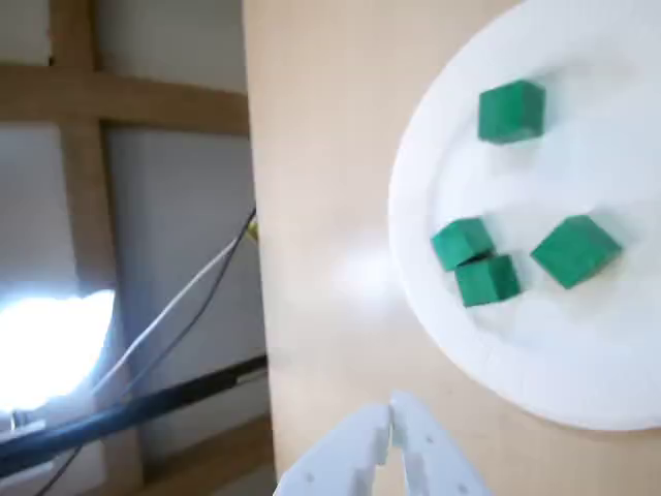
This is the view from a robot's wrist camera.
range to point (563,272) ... 14.9 cm
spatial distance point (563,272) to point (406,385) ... 13.3 cm
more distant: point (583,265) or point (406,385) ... point (406,385)
